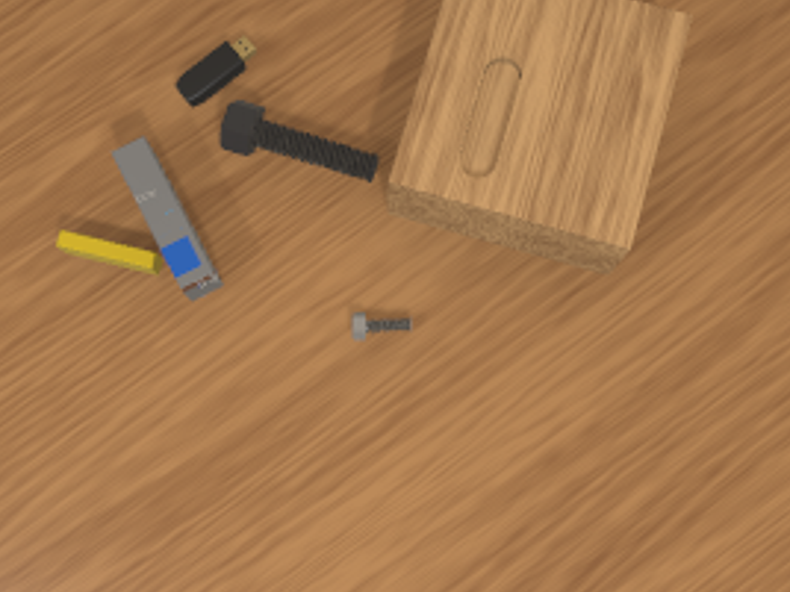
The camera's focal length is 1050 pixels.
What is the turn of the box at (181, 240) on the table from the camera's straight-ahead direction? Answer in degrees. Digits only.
29
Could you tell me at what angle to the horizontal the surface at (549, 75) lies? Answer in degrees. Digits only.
0
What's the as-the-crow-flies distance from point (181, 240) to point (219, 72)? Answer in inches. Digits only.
4
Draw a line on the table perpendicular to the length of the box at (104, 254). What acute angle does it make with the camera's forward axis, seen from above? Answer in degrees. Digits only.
14
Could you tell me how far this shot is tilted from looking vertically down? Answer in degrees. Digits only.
13
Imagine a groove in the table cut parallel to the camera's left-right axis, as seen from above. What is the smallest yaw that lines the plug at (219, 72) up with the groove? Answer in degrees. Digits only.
40
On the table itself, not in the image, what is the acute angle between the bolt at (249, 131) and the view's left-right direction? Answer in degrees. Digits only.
18
